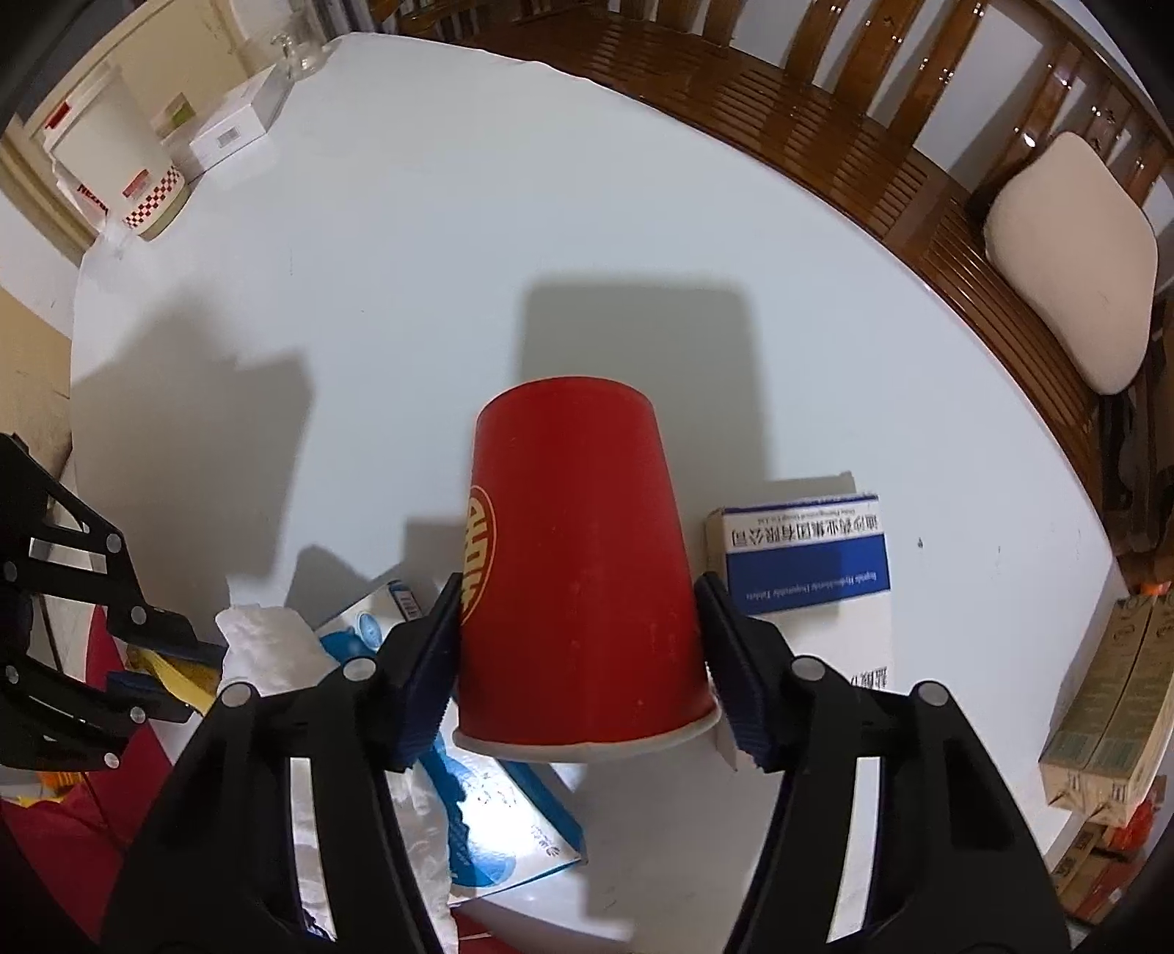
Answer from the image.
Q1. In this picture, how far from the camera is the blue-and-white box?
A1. approximately 12.3 cm

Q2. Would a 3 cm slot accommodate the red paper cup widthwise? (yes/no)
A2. no

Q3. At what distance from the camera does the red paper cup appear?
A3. approximately 8.4 cm

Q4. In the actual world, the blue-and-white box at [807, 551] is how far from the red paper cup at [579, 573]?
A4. approximately 7.8 cm

